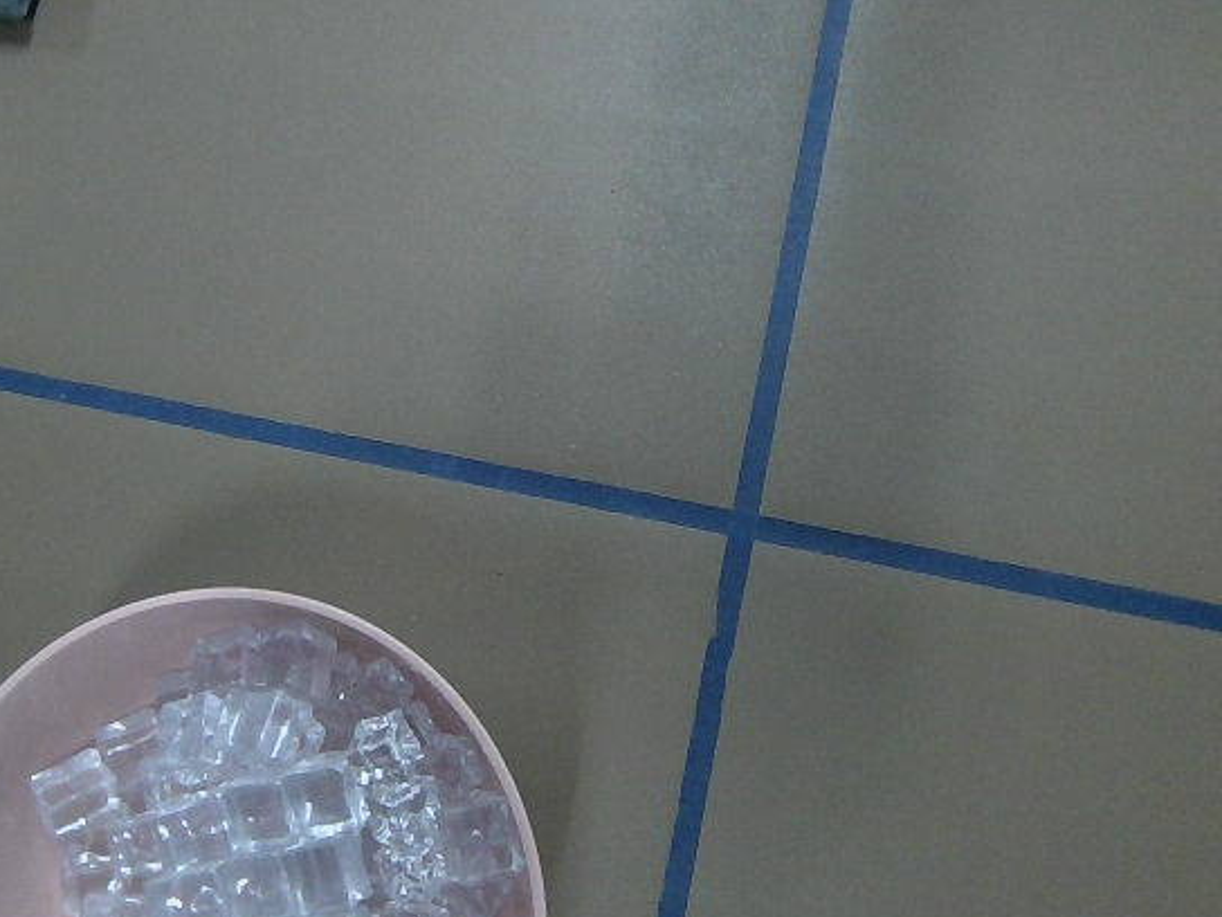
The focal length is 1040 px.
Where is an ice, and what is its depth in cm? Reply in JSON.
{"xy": [257, 805], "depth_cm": 35.0}
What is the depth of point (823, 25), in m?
0.437
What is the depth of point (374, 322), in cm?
43.7
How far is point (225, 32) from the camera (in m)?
0.467
